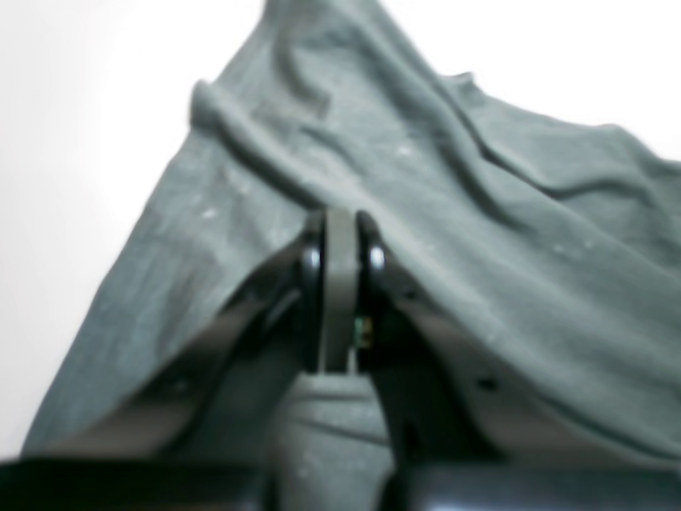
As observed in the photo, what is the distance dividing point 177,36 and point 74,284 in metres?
0.151

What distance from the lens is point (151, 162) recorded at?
20.1 centimetres

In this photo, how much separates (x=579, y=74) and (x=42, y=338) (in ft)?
1.112

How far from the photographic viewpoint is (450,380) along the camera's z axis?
64mm

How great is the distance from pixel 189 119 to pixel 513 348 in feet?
0.689

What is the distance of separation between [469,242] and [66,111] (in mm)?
228

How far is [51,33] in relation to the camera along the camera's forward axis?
0.212 meters

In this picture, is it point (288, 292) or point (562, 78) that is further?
point (562, 78)

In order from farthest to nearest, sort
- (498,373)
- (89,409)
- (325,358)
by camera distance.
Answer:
(89,409) > (325,358) > (498,373)

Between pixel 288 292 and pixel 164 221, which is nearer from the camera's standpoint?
pixel 288 292

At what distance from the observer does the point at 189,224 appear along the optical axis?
0.195 m

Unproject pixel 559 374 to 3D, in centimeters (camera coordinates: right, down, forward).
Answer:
(11.2, 6.1, 19.8)

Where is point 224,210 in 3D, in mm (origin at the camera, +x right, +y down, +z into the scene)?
(-60, -23, 198)

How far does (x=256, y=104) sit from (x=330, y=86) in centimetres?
4.4

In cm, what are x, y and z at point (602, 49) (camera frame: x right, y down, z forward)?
(17.4, -13.7, 25.9)

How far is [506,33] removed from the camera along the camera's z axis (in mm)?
252

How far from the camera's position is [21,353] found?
172 millimetres

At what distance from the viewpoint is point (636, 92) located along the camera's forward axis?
0.828 feet

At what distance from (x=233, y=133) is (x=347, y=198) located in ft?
0.232

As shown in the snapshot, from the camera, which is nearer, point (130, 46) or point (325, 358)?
point (325, 358)

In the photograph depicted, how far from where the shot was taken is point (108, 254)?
0.614ft

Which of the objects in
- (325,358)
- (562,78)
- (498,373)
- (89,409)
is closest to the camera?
(498,373)

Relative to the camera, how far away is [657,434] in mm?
197
